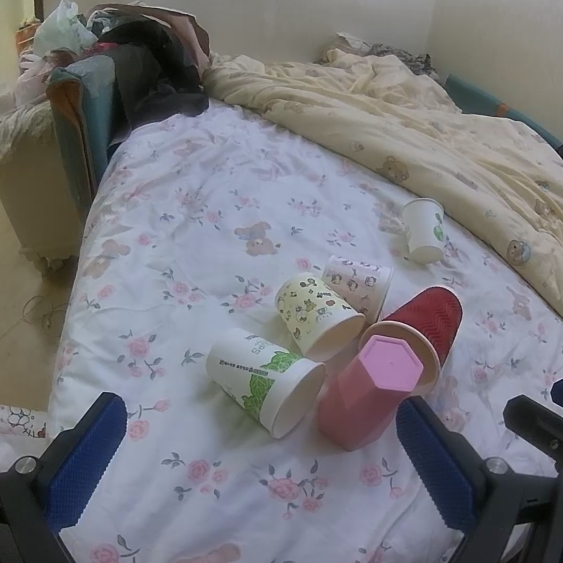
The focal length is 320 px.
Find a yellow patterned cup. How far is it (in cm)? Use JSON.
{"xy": [320, 320], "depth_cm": 27.4}
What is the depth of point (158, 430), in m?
0.240
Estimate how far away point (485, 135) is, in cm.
69.3
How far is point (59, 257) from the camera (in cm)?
89.8
